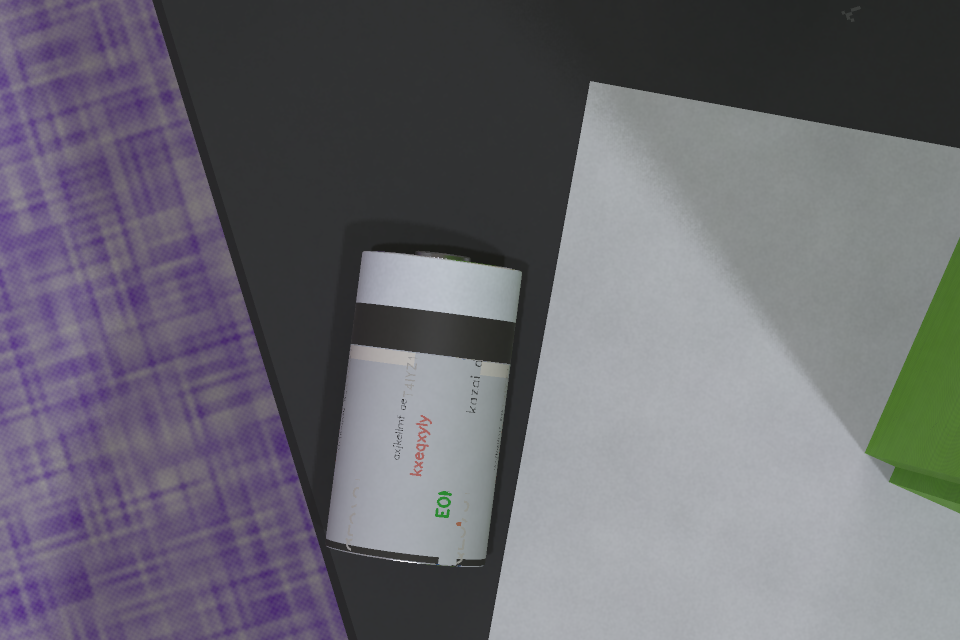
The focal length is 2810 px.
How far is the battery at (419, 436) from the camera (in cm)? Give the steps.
Physical size ≈ 6.2 cm
Edges: (404, 561), (443, 253)
Size in the image = √((443 − 404)² + (561 − 253)²) = 310 px
Depth = focal length × physical size / size in the image = 2810 × 6.2 / 310 = 56.2 cm
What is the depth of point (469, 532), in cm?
56.5
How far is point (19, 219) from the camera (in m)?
1.292
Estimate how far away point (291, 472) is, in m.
1.290
